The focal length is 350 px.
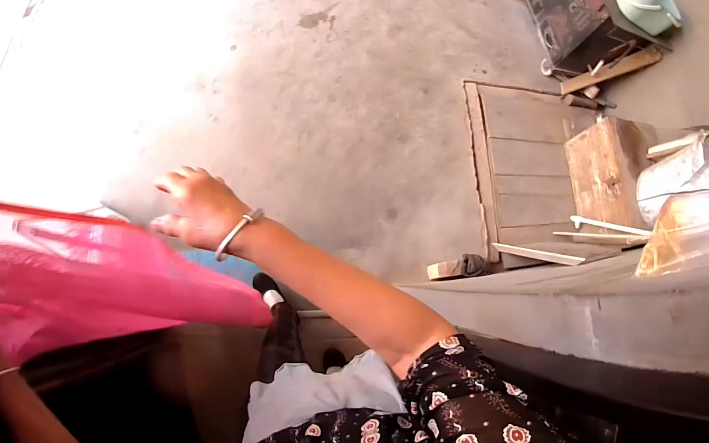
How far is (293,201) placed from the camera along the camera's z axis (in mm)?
1319

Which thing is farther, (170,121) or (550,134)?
(550,134)

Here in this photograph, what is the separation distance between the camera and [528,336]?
0.427 metres

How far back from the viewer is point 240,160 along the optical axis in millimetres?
1350

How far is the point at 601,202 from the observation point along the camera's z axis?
4.345ft

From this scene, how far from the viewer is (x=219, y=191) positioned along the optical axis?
0.313 meters

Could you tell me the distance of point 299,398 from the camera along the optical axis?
0.462 metres

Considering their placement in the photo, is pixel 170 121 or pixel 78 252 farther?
pixel 170 121

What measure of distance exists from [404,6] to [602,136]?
1182 millimetres

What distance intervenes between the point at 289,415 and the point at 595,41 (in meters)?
1.821

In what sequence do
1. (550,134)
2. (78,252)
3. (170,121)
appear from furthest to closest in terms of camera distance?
1. (550,134)
2. (170,121)
3. (78,252)

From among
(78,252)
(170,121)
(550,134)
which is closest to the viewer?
(78,252)

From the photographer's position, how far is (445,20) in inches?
59.76

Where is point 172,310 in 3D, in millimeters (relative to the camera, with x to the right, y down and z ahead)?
(-389, 198, 659)

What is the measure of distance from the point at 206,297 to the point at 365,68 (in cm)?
115.6

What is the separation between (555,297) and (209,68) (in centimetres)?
153.6

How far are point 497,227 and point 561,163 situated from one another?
0.544m

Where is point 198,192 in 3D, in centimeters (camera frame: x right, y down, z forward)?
(-14.5, -2.3, 30.0)

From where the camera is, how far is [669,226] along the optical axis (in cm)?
32.6

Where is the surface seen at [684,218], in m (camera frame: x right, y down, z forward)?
(0.425, 0.012, 0.303)

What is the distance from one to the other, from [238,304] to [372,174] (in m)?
0.750

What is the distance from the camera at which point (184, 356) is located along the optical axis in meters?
1.153
